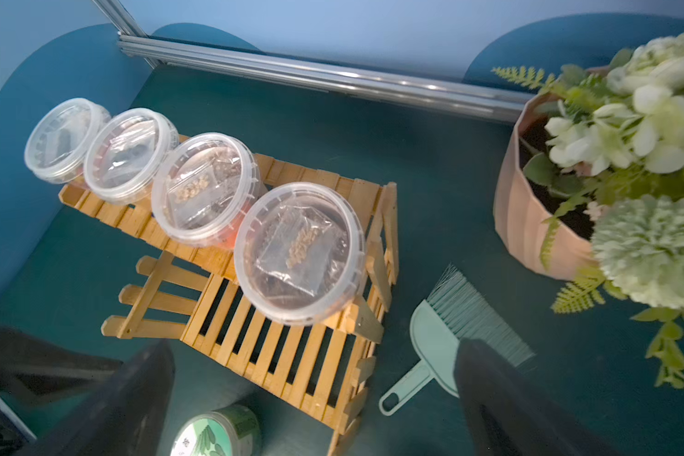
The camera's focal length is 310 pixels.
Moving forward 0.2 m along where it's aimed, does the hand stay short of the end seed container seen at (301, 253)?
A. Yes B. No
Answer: B.
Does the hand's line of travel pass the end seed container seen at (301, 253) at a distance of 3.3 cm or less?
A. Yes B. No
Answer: A.
